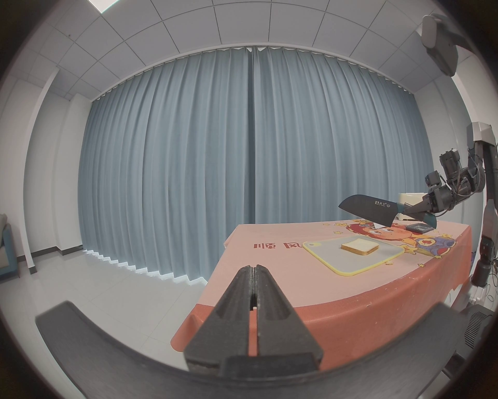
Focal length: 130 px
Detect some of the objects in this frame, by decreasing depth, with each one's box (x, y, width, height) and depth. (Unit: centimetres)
- bread slice: [341, 238, 38, 17]; 28.2 cm
- grey cutting board: [303, 235, 101, 41]; 23.8 cm

